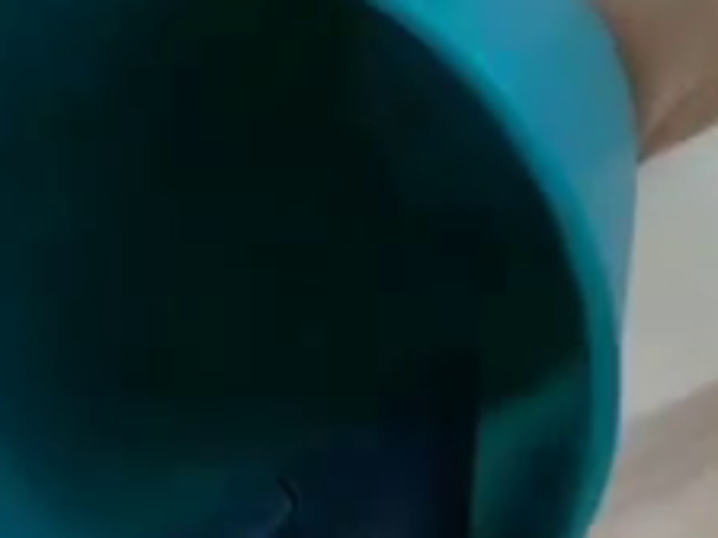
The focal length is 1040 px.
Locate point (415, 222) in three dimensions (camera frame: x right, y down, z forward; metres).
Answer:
(0.011, -0.008, 0.187)

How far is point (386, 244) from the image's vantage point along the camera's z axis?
0.611 feet

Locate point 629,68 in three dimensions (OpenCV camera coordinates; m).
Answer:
(0.046, -0.034, 0.170)

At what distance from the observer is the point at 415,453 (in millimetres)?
79

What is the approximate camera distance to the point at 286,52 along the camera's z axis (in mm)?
175

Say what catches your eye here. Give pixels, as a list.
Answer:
- green cup (193, 206)

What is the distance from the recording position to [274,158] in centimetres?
17.8

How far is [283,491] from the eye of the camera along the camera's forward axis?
0.074 m

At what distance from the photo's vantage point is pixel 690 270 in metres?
0.181

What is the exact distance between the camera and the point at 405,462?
0.255 feet

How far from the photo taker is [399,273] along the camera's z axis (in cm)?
18.4
